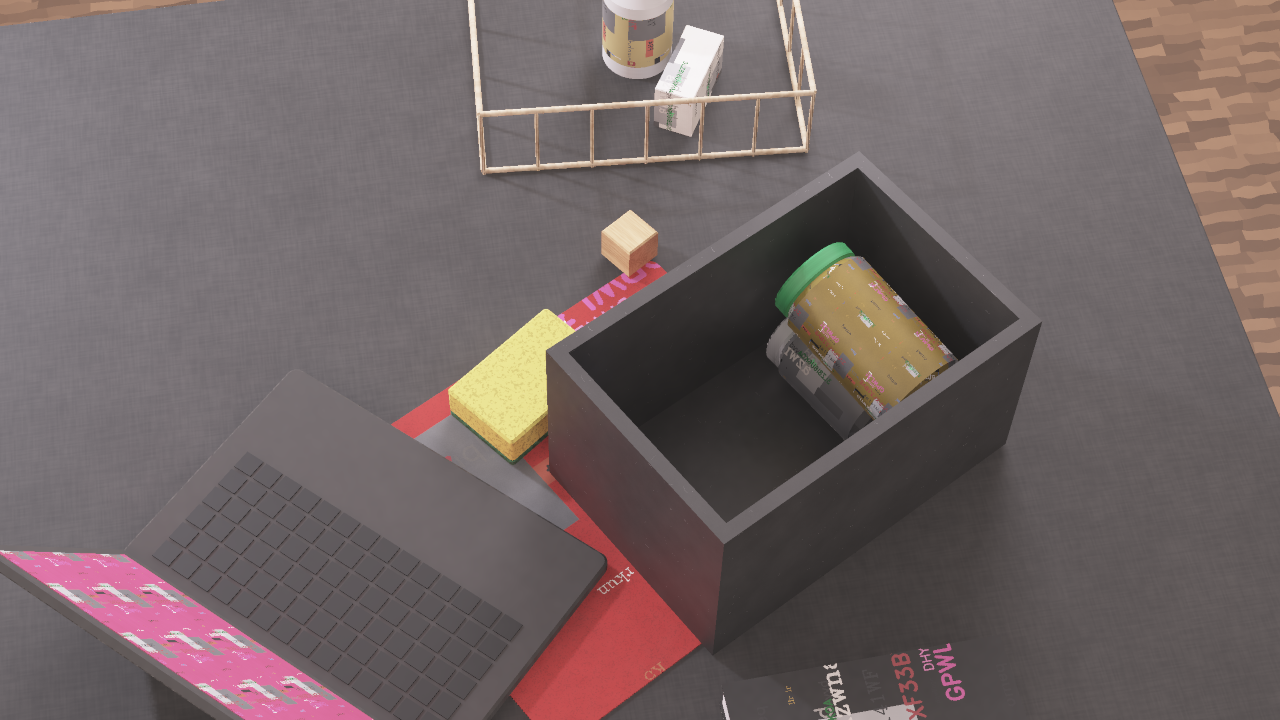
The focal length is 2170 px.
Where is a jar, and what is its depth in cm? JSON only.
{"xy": [861, 329], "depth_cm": 160.0}
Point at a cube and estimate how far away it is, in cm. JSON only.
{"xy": [629, 243], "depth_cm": 177.8}
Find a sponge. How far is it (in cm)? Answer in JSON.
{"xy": [510, 390], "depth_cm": 169.4}
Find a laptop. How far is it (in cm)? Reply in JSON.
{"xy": [326, 575], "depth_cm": 162.6}
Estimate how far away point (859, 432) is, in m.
1.519
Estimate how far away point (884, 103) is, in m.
1.912
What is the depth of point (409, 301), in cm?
178.4
